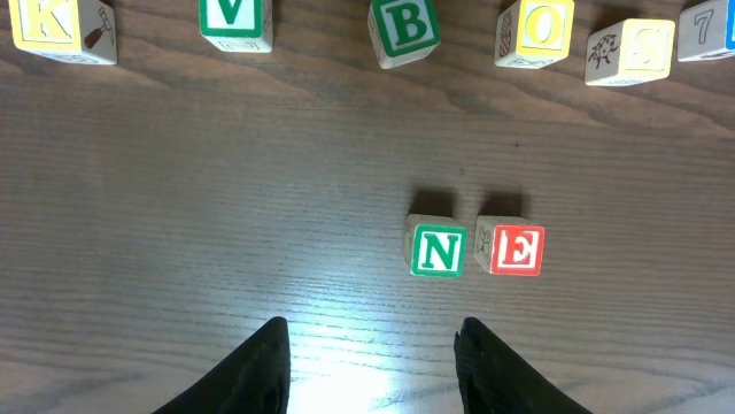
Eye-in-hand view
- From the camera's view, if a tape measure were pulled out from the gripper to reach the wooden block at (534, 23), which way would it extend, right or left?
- Right
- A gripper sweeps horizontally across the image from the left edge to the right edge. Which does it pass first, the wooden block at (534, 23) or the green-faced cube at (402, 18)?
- The green-faced cube
